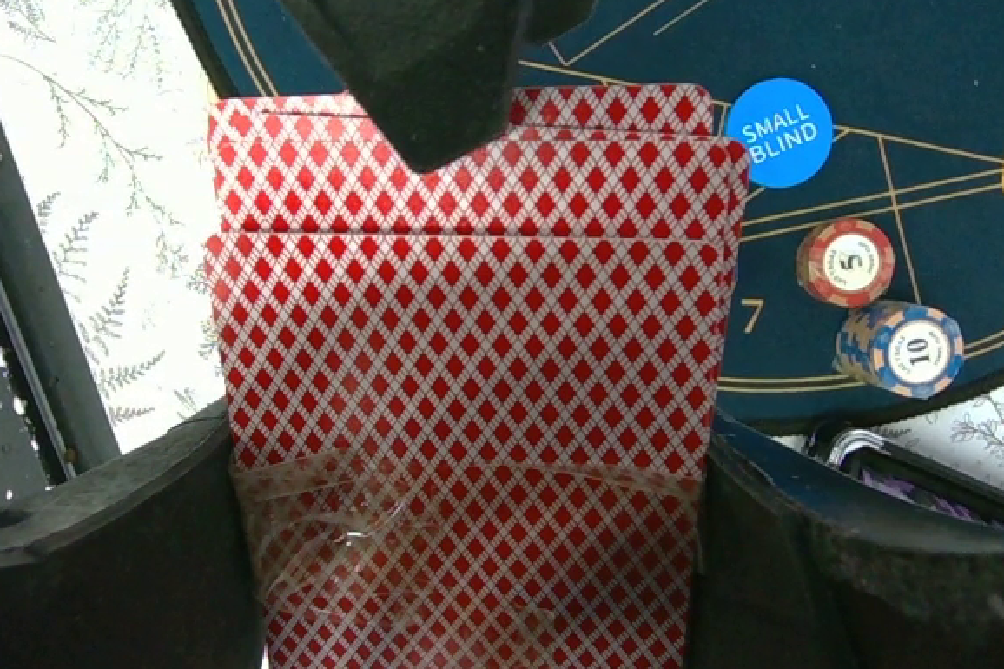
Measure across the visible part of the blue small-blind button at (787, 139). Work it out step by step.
Physical size: about 5.0 cm
Edge pixels: (757, 84), (809, 178)
Apparent size = sqrt((809 - 757)^2 + (178 - 84)^2) = 107 px
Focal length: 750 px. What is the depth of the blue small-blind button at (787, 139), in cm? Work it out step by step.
Distance = focal length * physical size / apparent size = 750 * 5.0 / 107 = 35.0 cm
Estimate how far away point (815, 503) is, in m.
0.08
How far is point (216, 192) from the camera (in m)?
0.10
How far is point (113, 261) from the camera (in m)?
0.35
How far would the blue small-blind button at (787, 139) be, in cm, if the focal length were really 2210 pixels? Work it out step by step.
Distance = focal length * physical size / apparent size = 2210 * 5.0 / 107 = 103.3 cm
